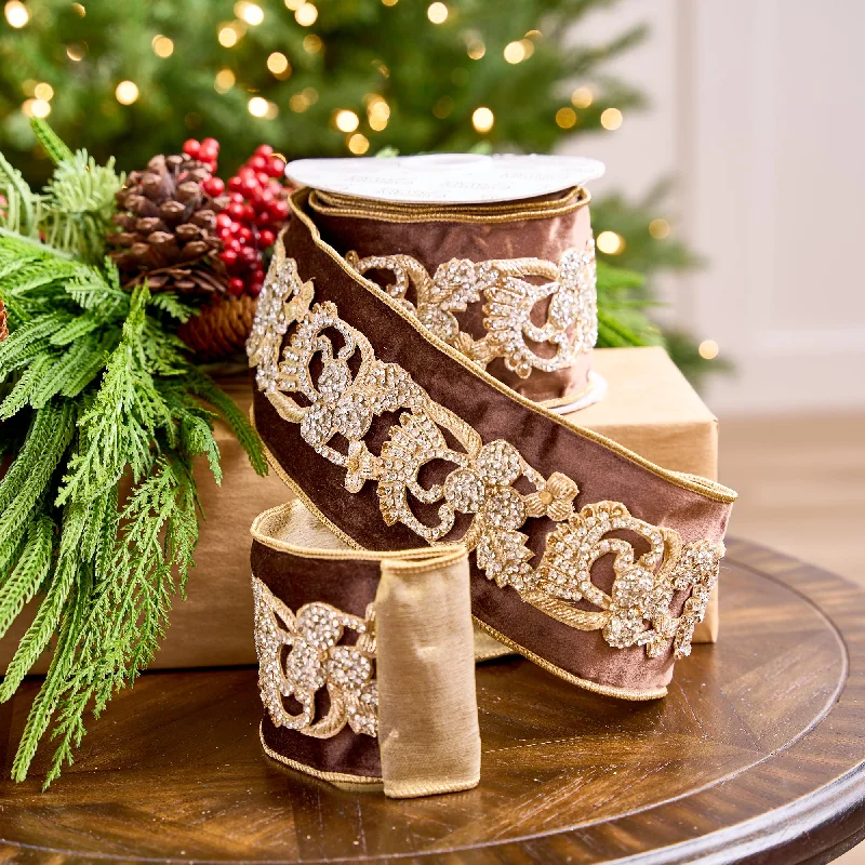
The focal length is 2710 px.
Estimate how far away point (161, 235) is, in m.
1.392
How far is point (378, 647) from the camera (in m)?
1.221
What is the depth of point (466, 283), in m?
1.310
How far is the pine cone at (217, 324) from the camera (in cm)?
140.0
